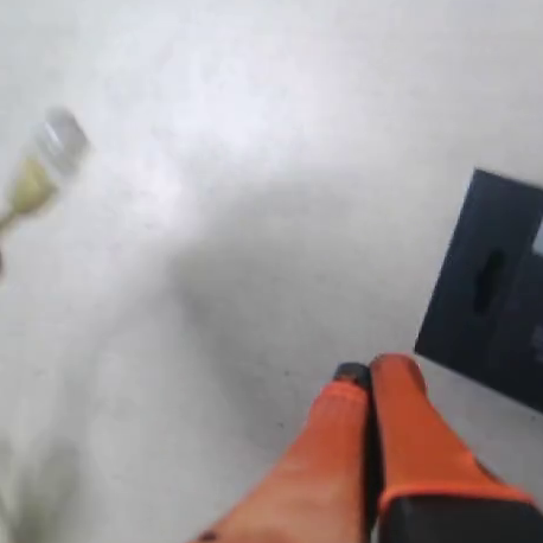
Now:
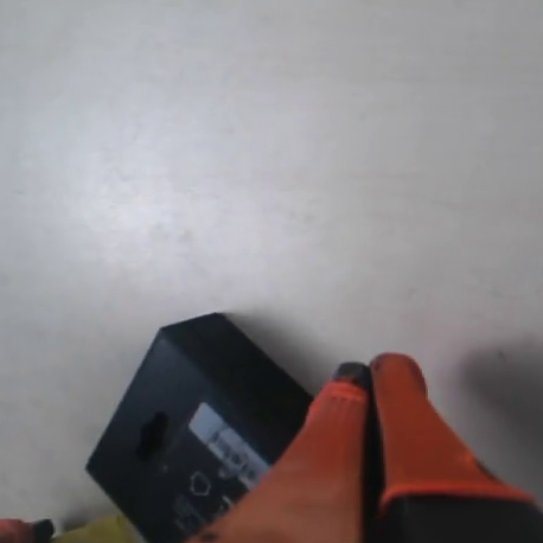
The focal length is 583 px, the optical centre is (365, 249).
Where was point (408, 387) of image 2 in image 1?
on the gripper
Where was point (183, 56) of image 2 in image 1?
out of view
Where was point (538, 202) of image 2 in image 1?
out of view
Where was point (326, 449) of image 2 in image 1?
on the gripper
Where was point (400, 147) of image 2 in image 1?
out of view
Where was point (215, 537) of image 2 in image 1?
on the gripper
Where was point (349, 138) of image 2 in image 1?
out of view
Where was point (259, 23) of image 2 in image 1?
out of view
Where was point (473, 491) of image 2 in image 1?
on the gripper
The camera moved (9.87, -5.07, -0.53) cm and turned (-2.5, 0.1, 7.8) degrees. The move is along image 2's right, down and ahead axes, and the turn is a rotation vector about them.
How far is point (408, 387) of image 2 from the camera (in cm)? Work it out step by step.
In image 1: it moves with the camera, so can't triangulate
Depth ≈ 10.3 cm
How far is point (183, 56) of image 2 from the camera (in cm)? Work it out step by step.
In image 1: out of view, so can't triangulate
Depth ≈ 18.1 cm
